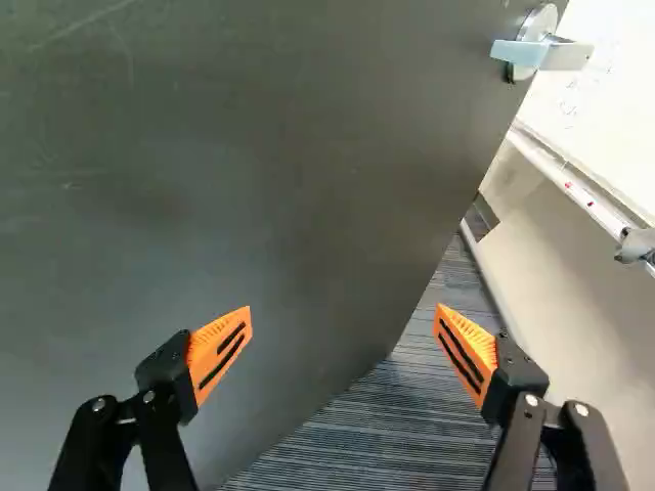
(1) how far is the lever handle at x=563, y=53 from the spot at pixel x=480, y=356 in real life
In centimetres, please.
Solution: about 31.2 cm
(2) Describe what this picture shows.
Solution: Two orange-tipped black gripper fingers are in front of a large dark grey panel with a metal handle, beside a whitish wall and above a striped grey floor.
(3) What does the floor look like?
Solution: Grey with dark, thin stripes
